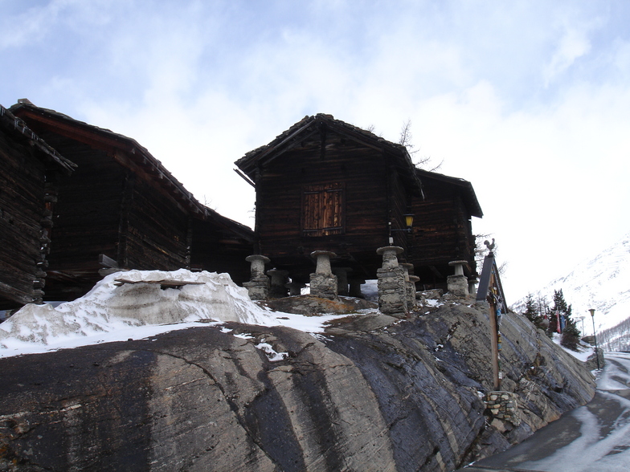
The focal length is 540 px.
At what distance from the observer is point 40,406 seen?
224 inches

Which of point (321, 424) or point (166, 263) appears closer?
point (321, 424)

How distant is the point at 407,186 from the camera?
20469 millimetres

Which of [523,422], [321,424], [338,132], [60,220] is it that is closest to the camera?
[321,424]

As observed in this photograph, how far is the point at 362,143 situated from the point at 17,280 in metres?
11.3

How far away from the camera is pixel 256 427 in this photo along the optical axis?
6785mm

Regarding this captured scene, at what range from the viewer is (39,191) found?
12.5 meters

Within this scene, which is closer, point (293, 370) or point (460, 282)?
point (293, 370)

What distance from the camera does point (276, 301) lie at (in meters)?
16.8

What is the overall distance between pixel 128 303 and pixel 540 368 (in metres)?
11.8

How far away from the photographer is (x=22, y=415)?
5.52m

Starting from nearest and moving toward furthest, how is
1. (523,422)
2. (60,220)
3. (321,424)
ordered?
(321,424) → (523,422) → (60,220)

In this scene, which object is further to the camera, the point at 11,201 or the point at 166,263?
the point at 166,263

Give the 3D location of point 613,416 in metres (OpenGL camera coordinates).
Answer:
(7.45, -4.50, -13.35)

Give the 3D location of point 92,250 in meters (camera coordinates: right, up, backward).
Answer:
(-5.83, -0.39, -13.98)

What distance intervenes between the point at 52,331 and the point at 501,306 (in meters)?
10.4

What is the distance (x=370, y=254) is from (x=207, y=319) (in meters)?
8.50

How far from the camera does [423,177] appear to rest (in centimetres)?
2222

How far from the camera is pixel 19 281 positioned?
457 inches

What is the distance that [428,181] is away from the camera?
22.4 m

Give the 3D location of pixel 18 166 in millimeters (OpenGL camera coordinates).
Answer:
(-6548, 1533, -11805)

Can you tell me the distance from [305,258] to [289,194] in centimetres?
233

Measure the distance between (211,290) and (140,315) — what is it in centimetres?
169
